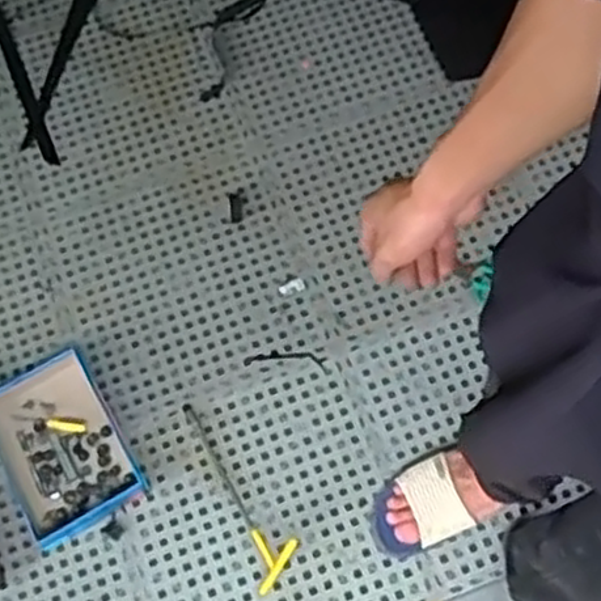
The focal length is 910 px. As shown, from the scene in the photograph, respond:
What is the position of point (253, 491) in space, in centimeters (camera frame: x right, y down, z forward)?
(-7.1, 27.9, 135.9)

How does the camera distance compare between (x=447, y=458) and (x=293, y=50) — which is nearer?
(x=447, y=458)

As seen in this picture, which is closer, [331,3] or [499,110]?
[499,110]

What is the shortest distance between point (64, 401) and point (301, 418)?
1.197ft

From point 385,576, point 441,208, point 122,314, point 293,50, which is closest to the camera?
point 441,208

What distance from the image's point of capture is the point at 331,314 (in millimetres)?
1459

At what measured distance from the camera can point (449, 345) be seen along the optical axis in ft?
4.718

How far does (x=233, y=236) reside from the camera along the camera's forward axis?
4.931 ft

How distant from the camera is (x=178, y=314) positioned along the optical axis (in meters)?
1.462

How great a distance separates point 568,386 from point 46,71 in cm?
136.0

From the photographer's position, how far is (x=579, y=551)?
1034mm

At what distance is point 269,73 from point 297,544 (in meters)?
0.804

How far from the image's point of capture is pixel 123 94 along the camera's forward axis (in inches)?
62.89

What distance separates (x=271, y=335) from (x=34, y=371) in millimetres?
373

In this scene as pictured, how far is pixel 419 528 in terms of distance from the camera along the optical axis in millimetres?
1317

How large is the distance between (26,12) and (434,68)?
0.757 meters

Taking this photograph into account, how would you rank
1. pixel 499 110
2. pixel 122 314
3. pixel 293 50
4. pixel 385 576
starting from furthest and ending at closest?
pixel 293 50
pixel 122 314
pixel 385 576
pixel 499 110

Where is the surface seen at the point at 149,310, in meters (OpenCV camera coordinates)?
(-0.244, 0.015, 1.464)

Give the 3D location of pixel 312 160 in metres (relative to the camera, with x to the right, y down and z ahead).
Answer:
(0.019, -0.241, 1.553)

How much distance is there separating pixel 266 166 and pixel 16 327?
0.491m

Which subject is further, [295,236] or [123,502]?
[295,236]

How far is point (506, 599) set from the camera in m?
1.313

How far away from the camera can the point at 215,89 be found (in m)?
1.598
